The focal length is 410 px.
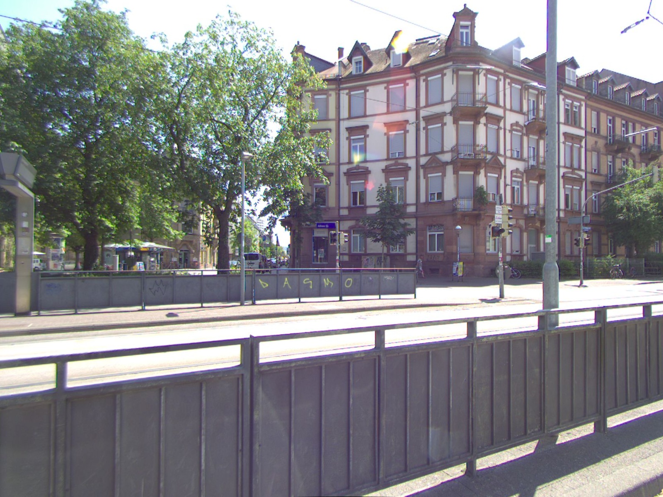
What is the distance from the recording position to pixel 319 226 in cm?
3475

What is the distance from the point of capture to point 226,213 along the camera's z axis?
2097 centimetres

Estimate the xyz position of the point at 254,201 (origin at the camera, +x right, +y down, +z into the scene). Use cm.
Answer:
(-376, -220, 2015)

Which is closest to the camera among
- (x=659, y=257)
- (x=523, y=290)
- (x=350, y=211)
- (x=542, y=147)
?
(x=542, y=147)

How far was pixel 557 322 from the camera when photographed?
29.9 feet

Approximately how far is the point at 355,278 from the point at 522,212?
24262 mm

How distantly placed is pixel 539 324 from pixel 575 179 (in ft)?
107

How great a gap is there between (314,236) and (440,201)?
14.9 m

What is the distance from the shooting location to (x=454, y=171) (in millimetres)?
29827

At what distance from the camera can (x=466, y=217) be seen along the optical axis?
29.8 meters

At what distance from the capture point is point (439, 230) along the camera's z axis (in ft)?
100

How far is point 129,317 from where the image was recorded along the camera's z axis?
8765 mm

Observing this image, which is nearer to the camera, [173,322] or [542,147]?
[542,147]

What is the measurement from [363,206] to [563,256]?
15462 mm

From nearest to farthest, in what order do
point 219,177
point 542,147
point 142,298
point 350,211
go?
point 542,147 < point 142,298 < point 219,177 < point 350,211

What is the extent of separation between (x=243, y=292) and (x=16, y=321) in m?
5.06

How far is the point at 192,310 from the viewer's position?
9773 mm

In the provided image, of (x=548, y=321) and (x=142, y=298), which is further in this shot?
(x=142, y=298)

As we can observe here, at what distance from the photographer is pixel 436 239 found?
31.1 m

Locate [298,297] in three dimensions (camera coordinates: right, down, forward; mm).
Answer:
(-1014, 1444, 12550)

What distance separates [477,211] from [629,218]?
14114 mm

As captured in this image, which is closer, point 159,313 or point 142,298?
point 159,313

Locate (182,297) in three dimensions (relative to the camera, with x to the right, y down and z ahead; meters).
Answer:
(-3.94, 1.26, 10.97)
